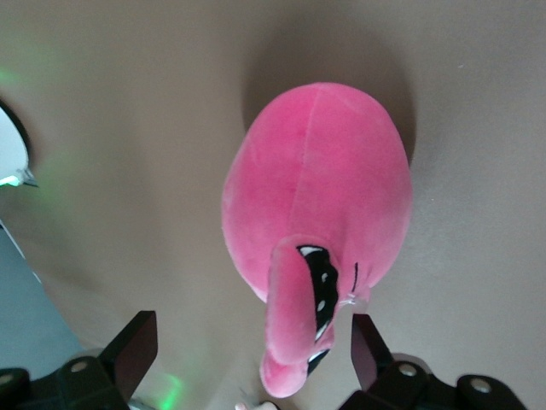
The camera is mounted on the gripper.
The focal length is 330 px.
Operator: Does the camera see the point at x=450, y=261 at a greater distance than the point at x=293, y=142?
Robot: yes
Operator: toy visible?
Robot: yes
